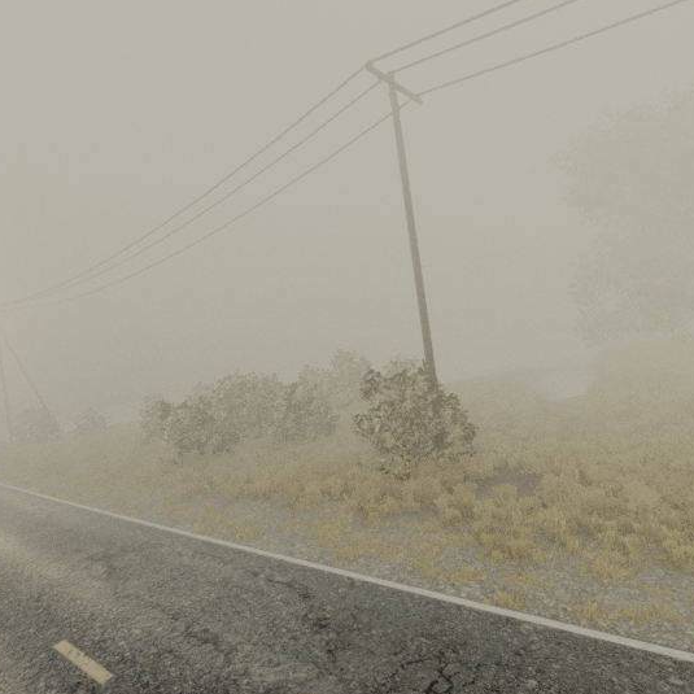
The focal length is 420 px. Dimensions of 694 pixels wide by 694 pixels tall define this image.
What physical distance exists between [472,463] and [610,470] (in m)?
3.50

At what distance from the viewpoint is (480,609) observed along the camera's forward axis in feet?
20.5

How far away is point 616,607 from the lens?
20.0 ft

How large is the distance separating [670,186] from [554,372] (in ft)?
41.6

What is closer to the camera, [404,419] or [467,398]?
[404,419]

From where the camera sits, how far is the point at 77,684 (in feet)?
18.9

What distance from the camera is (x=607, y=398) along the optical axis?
18.4 m

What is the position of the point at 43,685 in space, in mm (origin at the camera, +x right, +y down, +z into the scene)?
(-4468, 5004, 5827)

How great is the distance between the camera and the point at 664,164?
2775 centimetres

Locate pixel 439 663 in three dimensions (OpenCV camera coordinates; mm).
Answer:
(1190, 4128, 5258)

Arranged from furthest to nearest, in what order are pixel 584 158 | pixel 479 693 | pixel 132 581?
pixel 584 158
pixel 132 581
pixel 479 693

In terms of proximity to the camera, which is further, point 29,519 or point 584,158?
point 584,158

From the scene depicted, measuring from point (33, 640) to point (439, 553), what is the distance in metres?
7.50

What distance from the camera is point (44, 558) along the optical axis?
10.3 m

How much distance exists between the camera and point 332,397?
27.4 meters

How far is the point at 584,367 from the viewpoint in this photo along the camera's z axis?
28941mm

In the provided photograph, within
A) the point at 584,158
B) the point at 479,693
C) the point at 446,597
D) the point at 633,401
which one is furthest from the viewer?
the point at 584,158

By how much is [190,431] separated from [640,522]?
16.2 metres

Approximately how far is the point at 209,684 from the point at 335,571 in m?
2.97

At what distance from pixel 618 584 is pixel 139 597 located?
852 centimetres

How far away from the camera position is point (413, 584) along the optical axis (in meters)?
7.29

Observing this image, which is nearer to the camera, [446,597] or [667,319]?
[446,597]
